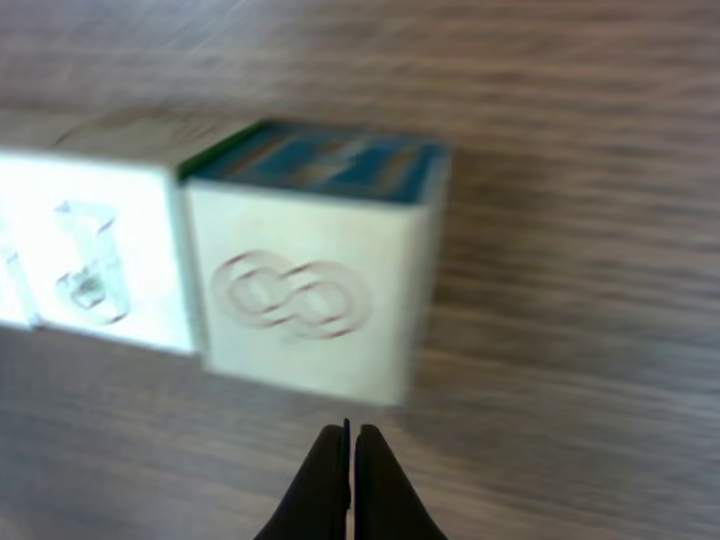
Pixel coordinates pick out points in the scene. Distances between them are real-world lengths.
point-to-point distance the spot at pixel (678, 138)–the spot at pixel (540, 464)	7.3 centimetres.
3D distance between the spot at pixel (534, 509) and the spot at pixel (483, 455)	2.1 centimetres.
the spot at pixel (618, 273) depth (from camera)	8.2 centimetres.
